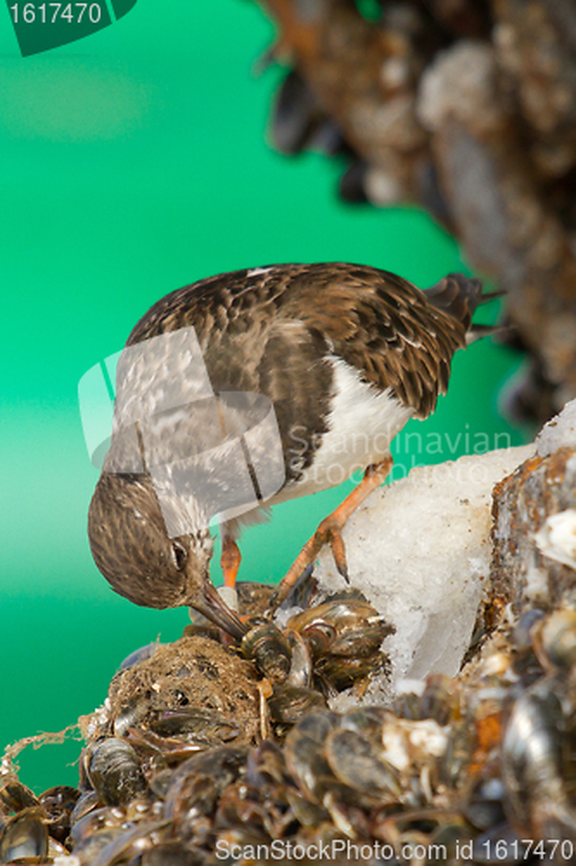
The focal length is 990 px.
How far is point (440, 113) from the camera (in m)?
0.186
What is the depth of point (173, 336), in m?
0.431
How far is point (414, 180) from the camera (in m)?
0.194
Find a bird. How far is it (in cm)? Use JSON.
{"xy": [313, 397], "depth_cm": 41.8}
